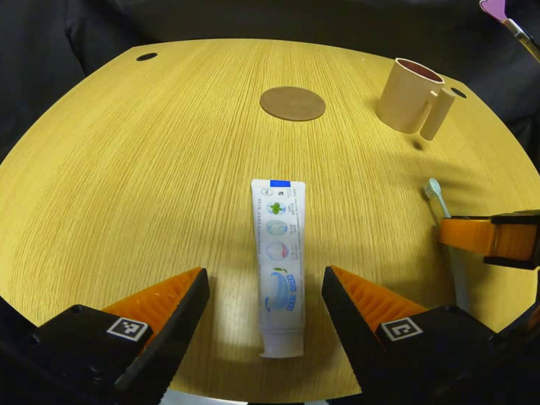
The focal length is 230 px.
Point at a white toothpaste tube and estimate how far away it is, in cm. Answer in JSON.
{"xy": [276, 195], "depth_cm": 18.6}
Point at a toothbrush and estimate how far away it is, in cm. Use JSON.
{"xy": [432, 191], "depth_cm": 20.2}
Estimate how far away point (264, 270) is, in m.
0.147
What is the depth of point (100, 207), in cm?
17.9
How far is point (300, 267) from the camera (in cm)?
15.0
